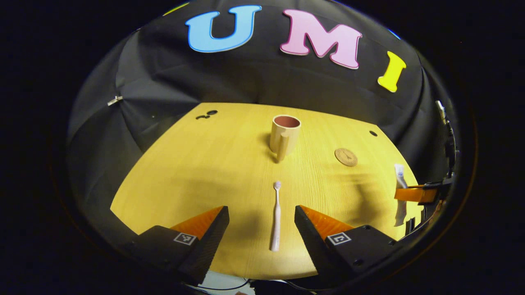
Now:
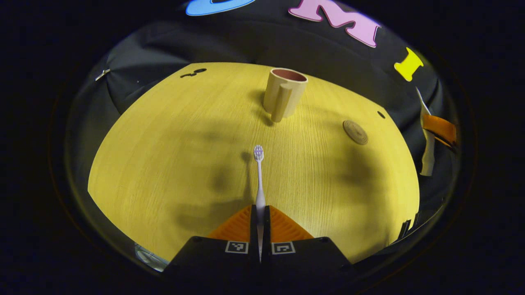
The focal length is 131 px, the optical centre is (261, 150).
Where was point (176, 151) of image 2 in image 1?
[209, 185]
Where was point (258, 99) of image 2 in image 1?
[265, 141]
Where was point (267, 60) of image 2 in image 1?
[268, 100]
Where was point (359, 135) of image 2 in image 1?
[349, 159]
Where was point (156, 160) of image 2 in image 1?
[192, 192]
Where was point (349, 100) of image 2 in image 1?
[341, 127]
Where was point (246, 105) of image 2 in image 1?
[256, 148]
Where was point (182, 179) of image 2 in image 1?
[217, 205]
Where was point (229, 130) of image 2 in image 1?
[247, 169]
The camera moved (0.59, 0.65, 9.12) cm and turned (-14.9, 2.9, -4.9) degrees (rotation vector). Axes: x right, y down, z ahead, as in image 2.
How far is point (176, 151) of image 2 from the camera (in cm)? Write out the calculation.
Same point in image 1: (209, 185)
Lens distortion: too large to triangulate
Depth by eye ≈ 19.0 cm
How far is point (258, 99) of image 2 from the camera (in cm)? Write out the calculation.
Same point in image 1: (265, 141)
Lens distortion: too large to triangulate
Depth by eye ≈ 30.1 cm
